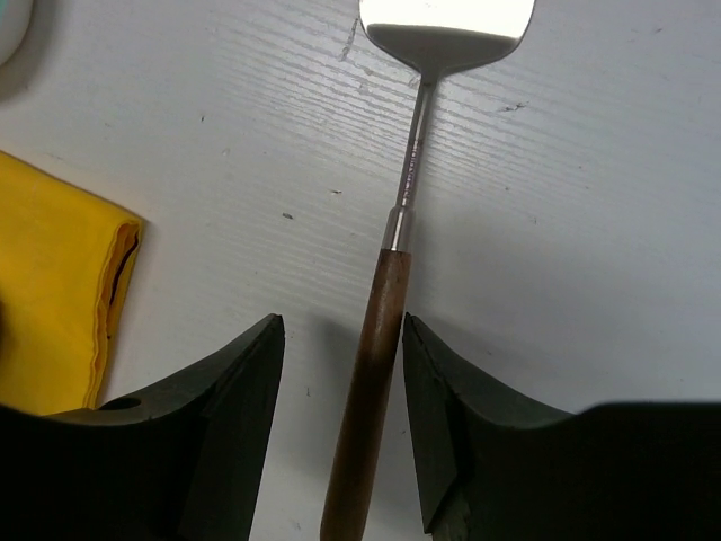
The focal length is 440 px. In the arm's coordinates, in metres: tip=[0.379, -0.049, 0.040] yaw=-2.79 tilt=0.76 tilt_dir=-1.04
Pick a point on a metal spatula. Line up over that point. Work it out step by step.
Metal spatula: pixel (442, 38)
Where the gripper would land: (357, 309)
Error right in the image ≈ 0.031 m
Error up in the image ≈ 0.098 m
Image right, in the arm's axes = (cos(yaw), sin(yaw)) = (cos(-2.79), sin(-2.79)) = (-0.939, -0.344)
Image up, in the arm's axes = (-sin(yaw), cos(yaw)) = (0.344, -0.939)
Move = error right · image right + error up · image up = 0.031 · (-0.939, -0.344) + 0.098 · (0.344, -0.939) = (0.005, -0.103) m
Target = tip + move = (0.379, -0.049) + (0.005, -0.103) = (0.384, -0.152) m
Distance to move = √(0.005² + (-0.103)²) = 0.103 m
Lined up already (within 0.02 m)? 0.103 ≥ 0.02, so no
